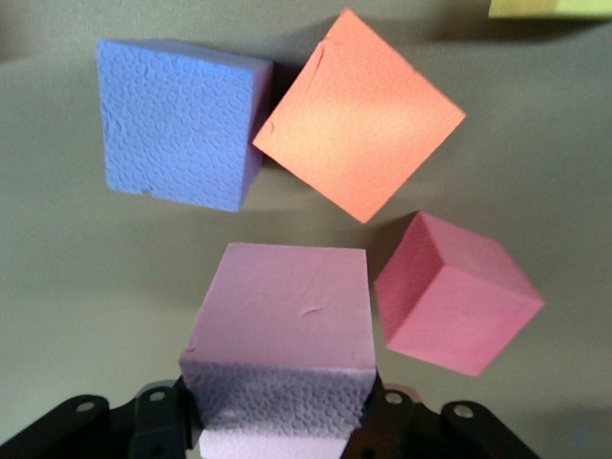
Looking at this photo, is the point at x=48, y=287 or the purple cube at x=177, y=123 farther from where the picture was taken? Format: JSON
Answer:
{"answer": "point at x=48, y=287"}
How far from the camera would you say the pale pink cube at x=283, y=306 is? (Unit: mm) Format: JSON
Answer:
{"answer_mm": 128}
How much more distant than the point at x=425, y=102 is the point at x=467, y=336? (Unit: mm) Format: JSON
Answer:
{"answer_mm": 60}
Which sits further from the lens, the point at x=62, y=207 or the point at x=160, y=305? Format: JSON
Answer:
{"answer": "point at x=160, y=305"}
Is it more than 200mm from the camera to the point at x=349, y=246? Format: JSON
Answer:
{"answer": true}
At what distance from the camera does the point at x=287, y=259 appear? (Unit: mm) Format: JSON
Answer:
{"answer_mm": 151}
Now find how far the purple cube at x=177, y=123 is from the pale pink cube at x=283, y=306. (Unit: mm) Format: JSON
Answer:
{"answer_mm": 83}
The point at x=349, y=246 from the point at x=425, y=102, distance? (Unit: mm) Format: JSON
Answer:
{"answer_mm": 120}
